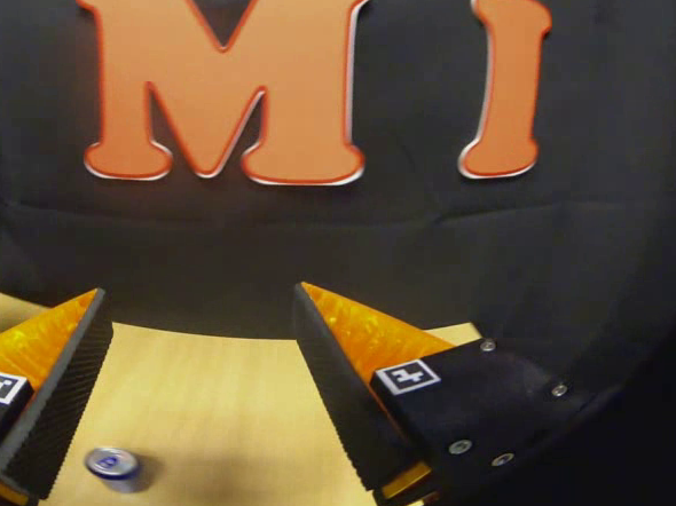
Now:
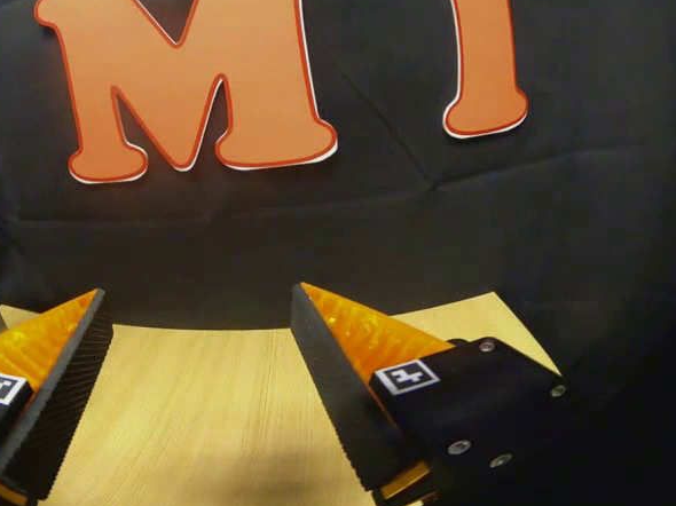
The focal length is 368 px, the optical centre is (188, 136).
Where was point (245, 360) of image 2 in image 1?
[230, 366]
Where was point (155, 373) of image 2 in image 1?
[139, 373]
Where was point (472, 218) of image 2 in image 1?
[468, 251]
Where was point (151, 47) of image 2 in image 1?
[196, 48]
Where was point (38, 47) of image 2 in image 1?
[71, 29]
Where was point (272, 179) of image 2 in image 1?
[291, 195]
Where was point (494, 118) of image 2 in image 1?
[505, 162]
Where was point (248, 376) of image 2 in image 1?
[232, 382]
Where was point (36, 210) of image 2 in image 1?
[37, 197]
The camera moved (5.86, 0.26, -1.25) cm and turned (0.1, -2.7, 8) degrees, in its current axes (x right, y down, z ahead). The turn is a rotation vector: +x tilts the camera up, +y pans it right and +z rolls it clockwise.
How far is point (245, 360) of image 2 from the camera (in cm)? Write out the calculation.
Match in image 1: (230, 366)
Lens distortion: too large to triangulate
Depth by eye ≈ 56.0 cm
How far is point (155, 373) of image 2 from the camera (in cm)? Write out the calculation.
Match in image 1: (139, 373)
Lens distortion: too large to triangulate
Depth by eye ≈ 56.1 cm
